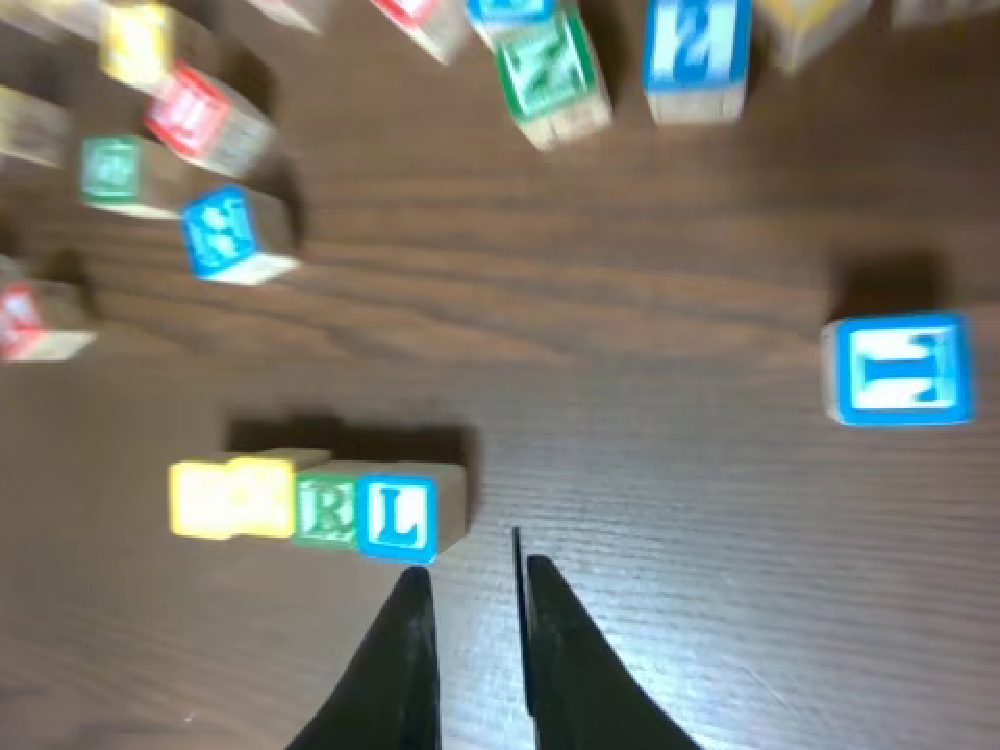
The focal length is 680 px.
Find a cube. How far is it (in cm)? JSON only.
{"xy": [559, 105], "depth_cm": 21.7}
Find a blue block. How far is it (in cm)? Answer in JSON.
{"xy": [396, 496], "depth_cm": 24.2}
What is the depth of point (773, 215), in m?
0.222
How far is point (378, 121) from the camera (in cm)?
27.6
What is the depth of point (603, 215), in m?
0.243
